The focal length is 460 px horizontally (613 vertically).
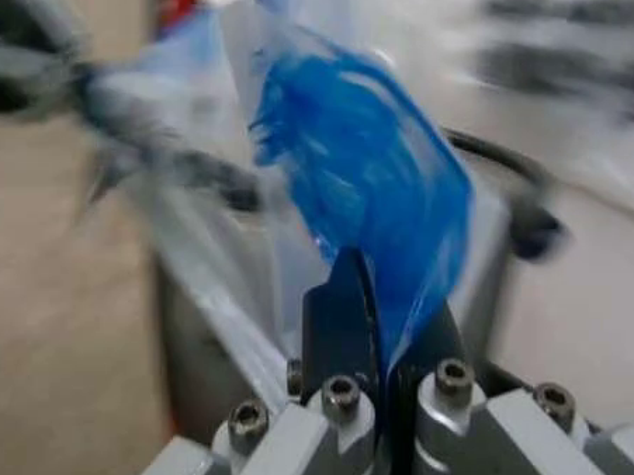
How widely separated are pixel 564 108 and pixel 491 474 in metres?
0.441

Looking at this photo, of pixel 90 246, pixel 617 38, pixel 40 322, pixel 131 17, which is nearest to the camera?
pixel 617 38

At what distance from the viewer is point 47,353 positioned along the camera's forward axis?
1.844 ft

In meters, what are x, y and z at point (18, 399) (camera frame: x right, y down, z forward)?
(-0.325, 0.133, 0.484)

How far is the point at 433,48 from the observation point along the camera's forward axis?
1.844 ft

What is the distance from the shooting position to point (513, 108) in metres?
0.479

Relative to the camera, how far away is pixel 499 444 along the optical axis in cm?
7.6

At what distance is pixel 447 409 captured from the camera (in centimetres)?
9.0

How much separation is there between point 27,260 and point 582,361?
2.742 feet

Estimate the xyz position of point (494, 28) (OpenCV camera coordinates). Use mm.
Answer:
(186, -164, 485)

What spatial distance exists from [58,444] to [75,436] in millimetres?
16

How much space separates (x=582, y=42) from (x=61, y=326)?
0.667 meters

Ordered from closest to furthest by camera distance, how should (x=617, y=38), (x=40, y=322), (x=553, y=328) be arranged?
1. (x=617, y=38)
2. (x=553, y=328)
3. (x=40, y=322)

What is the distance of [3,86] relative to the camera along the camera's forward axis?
0.307 m

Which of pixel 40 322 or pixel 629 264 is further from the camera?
pixel 40 322

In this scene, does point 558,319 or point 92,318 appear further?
point 92,318

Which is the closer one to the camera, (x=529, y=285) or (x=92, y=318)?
(x=529, y=285)

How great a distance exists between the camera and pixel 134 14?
6.214ft

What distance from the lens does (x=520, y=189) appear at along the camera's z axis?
49.4 cm

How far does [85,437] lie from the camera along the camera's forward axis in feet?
1.478

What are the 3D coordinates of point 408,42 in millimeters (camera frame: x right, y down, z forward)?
(117, -187, 593)

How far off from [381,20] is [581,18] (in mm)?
263
